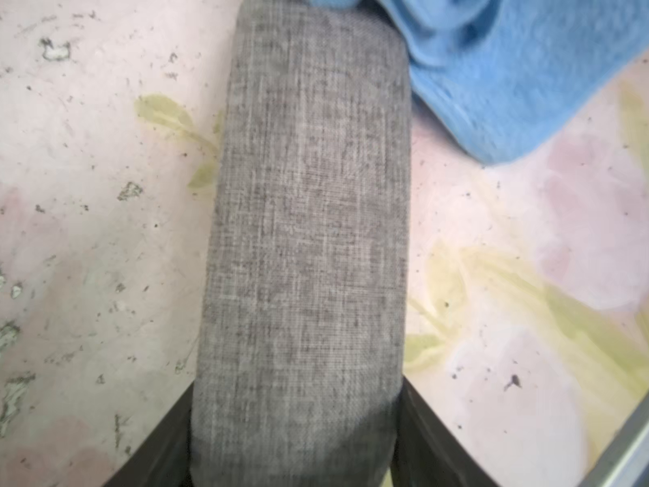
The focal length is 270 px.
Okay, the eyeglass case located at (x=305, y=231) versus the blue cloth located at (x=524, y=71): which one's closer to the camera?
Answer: the eyeglass case
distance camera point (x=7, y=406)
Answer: 0.087 meters
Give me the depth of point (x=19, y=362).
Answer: 0.089 meters
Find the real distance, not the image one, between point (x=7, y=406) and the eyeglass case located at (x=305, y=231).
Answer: 0.123 meters
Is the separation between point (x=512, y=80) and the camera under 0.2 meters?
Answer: yes
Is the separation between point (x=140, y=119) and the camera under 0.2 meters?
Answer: yes
